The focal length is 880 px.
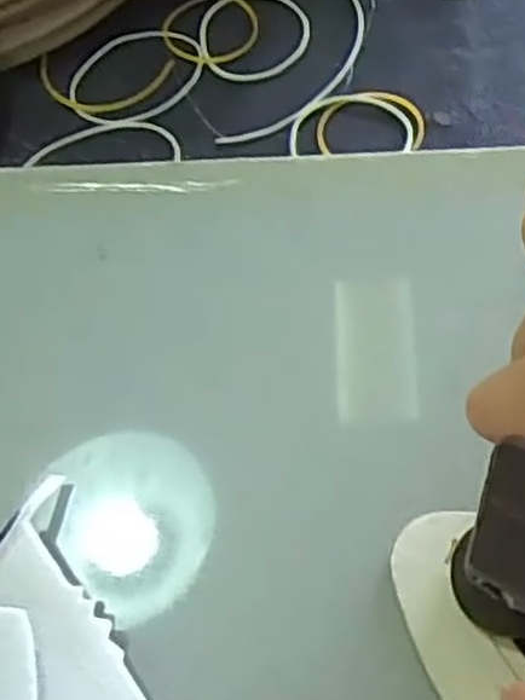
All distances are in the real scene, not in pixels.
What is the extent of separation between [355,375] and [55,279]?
0.118 meters

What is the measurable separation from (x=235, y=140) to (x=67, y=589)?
0.635 feet

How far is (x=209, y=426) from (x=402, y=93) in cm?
17.6

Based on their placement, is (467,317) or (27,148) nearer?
(467,317)

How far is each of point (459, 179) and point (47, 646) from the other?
0.202 metres

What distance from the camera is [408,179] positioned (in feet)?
1.045

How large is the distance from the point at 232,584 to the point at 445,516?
0.064m

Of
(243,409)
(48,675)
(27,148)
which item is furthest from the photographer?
(27,148)

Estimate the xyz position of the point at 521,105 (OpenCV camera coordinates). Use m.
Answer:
(0.109, -0.102, 0.351)

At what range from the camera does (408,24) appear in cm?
38.8

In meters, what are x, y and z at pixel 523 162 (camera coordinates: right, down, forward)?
(0.097, -0.069, 0.313)

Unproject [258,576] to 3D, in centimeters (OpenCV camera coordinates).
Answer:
(0.0, 6.4, 25.9)

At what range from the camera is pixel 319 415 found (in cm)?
27.9

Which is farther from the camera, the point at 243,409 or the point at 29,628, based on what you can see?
the point at 243,409

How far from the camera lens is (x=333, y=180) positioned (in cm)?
32.3

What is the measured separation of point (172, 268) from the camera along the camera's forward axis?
31.6 cm

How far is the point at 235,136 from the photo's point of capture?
14.50 inches

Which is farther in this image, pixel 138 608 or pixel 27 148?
pixel 27 148

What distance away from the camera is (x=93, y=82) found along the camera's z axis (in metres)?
0.395

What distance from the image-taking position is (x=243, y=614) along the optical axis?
0.256 metres

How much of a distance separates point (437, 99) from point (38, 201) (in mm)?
168

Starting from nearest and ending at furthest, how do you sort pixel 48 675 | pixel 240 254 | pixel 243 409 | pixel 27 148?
pixel 48 675, pixel 243 409, pixel 240 254, pixel 27 148

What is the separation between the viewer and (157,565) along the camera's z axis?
0.262 metres
